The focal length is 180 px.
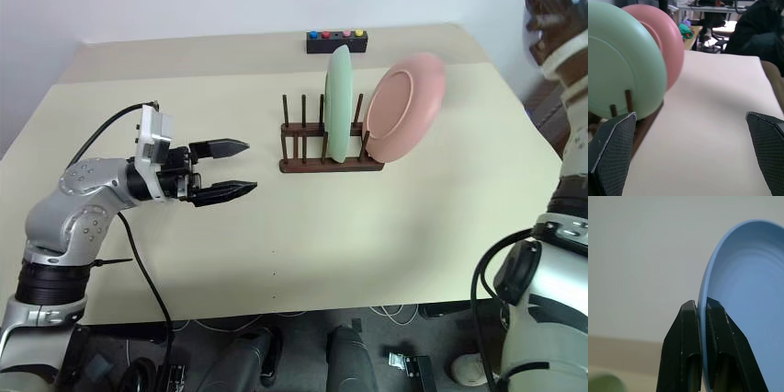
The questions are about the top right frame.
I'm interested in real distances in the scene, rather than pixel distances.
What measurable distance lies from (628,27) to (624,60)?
39 mm

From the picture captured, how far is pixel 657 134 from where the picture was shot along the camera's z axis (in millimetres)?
314

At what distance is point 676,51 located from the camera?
0.30 m

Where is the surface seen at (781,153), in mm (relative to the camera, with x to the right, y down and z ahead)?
(37, 22, 71)

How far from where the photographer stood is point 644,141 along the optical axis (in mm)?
298

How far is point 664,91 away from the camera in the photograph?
0.807 feet

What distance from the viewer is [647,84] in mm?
225

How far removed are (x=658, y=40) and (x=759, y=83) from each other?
1.109 feet

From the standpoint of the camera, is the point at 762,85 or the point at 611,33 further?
the point at 762,85

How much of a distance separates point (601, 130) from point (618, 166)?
17mm

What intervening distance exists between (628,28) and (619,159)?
16.5 cm

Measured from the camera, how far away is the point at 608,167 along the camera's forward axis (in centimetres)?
6.3

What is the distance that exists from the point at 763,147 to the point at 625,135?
0.216 feet

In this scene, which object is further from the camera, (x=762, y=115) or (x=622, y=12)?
(x=622, y=12)

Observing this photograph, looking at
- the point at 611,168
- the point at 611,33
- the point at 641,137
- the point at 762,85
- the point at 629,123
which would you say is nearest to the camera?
the point at 611,168

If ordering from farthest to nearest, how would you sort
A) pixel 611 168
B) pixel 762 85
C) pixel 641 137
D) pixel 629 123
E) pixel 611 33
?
pixel 762 85, pixel 641 137, pixel 611 33, pixel 629 123, pixel 611 168

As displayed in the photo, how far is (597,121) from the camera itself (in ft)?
1.03

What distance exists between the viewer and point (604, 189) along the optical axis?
0.192 ft

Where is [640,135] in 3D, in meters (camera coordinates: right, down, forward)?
(-0.073, 0.060, 0.283)

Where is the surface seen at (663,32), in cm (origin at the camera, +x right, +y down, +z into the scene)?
(-3.6, -10.8, 29.3)

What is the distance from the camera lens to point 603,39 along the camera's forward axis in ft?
0.67

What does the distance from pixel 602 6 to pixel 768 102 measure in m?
0.39

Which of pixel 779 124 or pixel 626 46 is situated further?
pixel 626 46
